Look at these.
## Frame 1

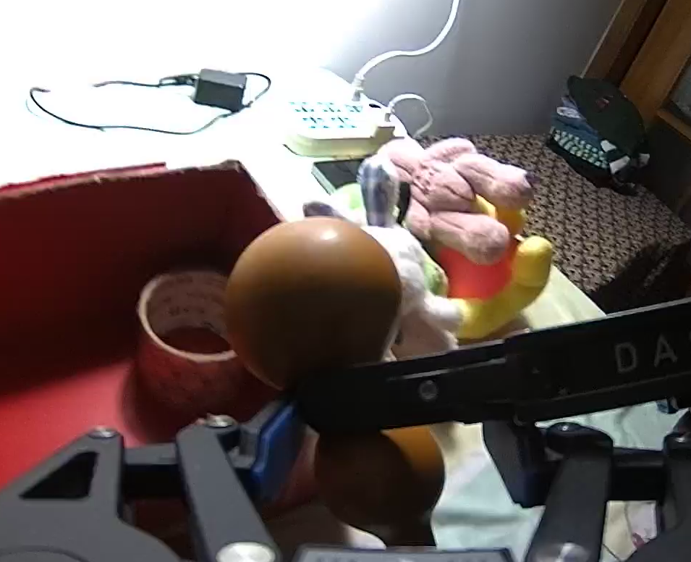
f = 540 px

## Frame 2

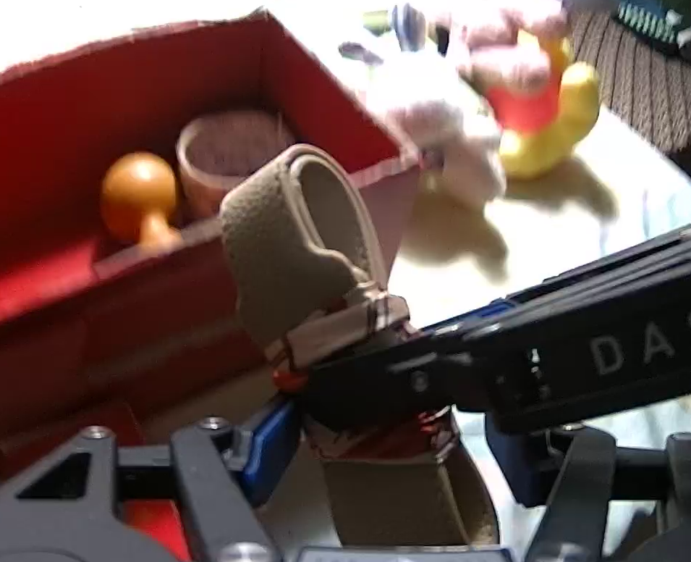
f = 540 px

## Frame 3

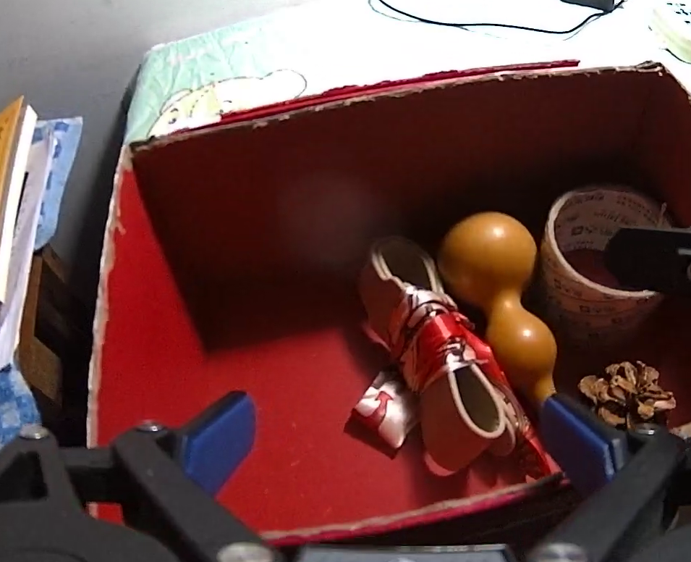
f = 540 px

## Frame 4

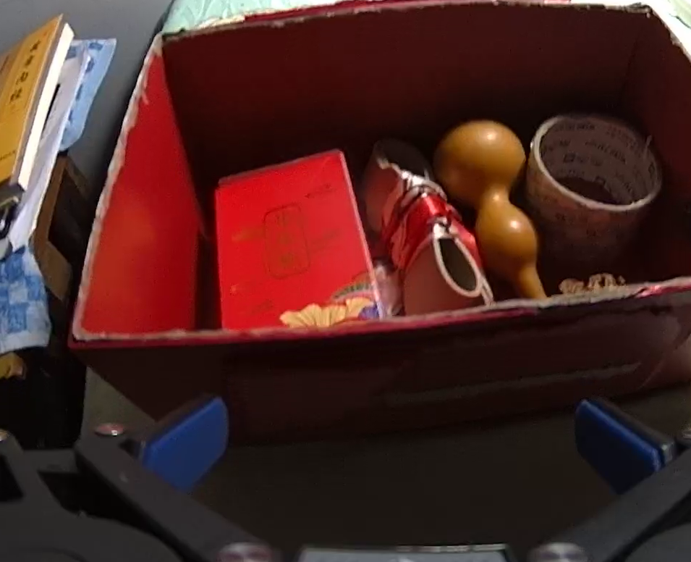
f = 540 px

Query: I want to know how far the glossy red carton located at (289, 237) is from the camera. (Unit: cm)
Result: 29.6
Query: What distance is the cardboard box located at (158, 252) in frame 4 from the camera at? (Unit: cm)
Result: 27.1
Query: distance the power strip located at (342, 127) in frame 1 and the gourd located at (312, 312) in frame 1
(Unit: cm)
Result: 52.3
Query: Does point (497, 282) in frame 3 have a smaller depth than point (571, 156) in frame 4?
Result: yes
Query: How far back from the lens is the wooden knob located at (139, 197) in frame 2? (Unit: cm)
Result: 32.8
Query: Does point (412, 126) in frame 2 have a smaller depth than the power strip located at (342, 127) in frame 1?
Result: yes
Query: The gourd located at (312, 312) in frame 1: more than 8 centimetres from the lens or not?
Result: yes
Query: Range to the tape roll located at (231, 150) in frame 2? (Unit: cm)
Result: 39.4
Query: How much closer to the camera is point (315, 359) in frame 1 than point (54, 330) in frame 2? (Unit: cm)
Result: 5.0
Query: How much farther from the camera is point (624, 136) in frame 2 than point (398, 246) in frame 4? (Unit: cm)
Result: 23.1
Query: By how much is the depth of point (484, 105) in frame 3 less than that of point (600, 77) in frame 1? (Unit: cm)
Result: 99.9
